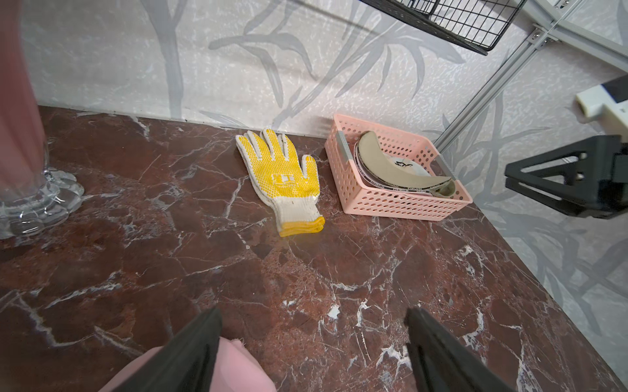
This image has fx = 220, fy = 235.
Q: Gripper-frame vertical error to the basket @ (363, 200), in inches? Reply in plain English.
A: The TCP, moving up or down in the gripper's frame to center on the basket @ (363, 200), needs to go 3.9 inches down.
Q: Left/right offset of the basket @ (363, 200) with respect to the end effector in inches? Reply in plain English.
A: With respect to the gripper tips, the lateral displacement of the basket @ (363, 200) is 3.6 inches to the right.
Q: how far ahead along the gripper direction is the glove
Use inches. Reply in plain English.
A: To be level with the glove, the gripper must still advance 11.7 inches.
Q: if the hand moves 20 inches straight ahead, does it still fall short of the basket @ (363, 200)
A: no
